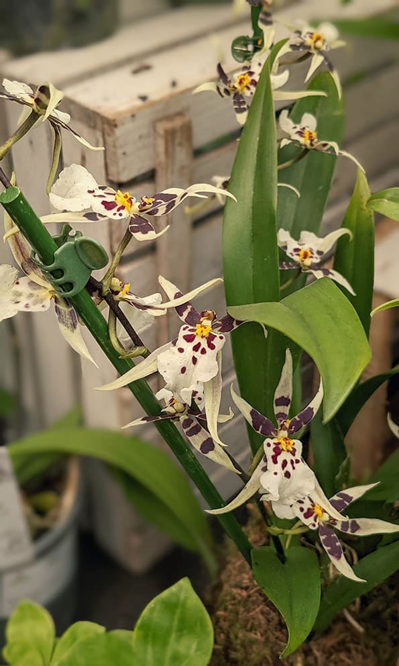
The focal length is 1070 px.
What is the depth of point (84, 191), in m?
0.465
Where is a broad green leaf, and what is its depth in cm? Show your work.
Location: (253, 248)
Edges: (253, 446), (280, 43)
Apparent size = √((280 - 253)² + (446 - 43)²) = 404 px
True size ≈ 19.7 cm
Distance = focal length × true size / apparent size = 1070 × 19.7 / 404 = 52.2 cm
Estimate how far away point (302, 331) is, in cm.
43.8
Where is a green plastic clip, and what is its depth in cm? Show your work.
Location: (72, 261)
Edges: (55, 289), (88, 238)
Apparent size = √((88 - 55)² + (289 - 238)²) = 61 px
True size ≈ 2.6 cm
Distance = focal length × true size / apparent size = 1070 × 2.6 / 61 = 45.6 cm
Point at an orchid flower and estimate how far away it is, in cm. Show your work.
Location: (117, 202)
Edges: (49, 198), (235, 199)
Apparent size = √((235 - 49)² + (199 - 198)²) = 186 px
True size ≈ 8.1 cm
Distance = focal length × true size / apparent size = 1070 × 8.1 / 186 = 46.6 cm
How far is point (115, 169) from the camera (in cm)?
70.0
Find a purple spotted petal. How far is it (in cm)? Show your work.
Location: (283, 390)
Edges: (279, 425), (289, 350)
Apparent size = √((289 - 279)² + (425 - 350)²) = 76 px
True size ≈ 3.7 cm
Distance = focal length × true size / apparent size = 1070 × 3.7 / 76 = 52.1 cm
